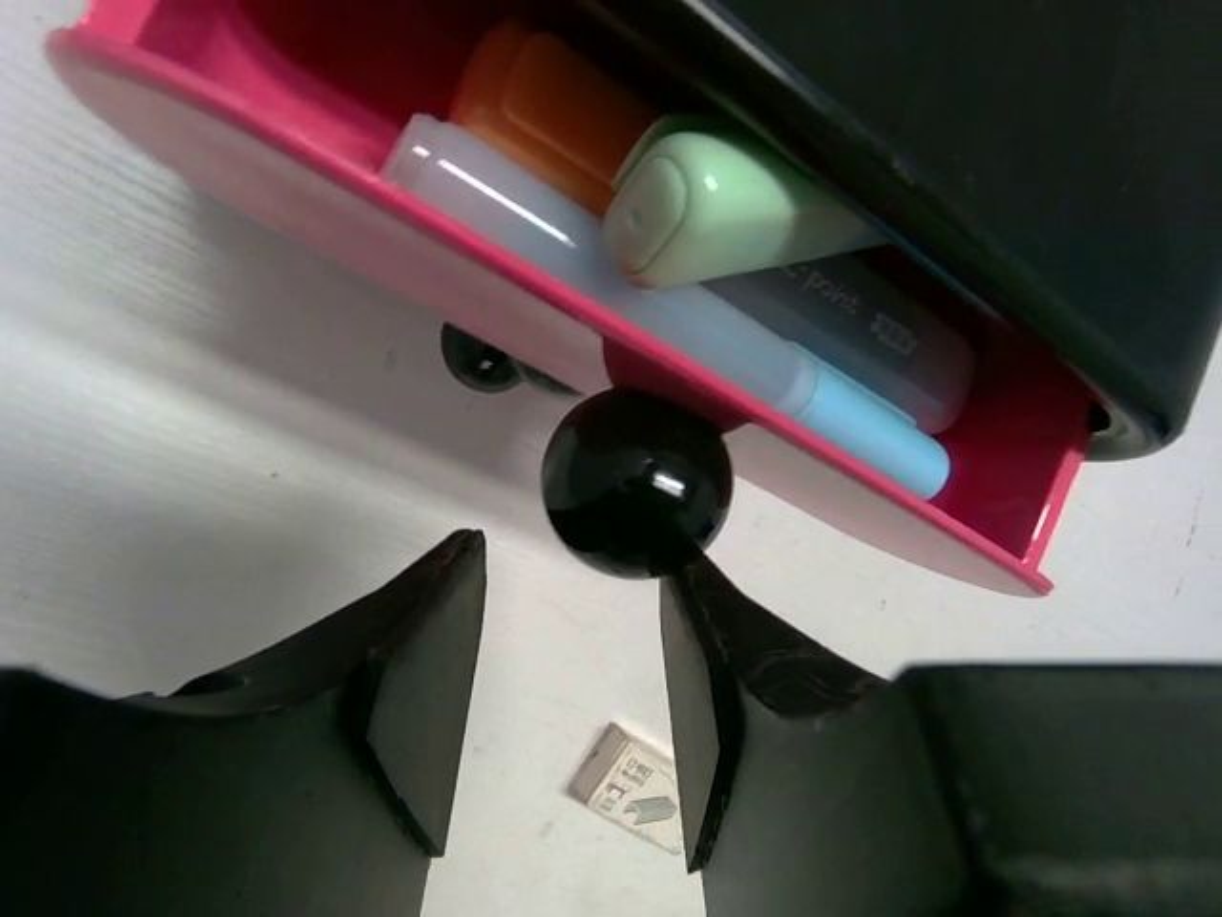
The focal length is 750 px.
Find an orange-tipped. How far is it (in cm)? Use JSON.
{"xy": [543, 107], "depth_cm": 11.5}
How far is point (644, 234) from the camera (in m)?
0.11
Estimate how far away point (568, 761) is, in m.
0.30
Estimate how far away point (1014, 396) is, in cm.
15.7
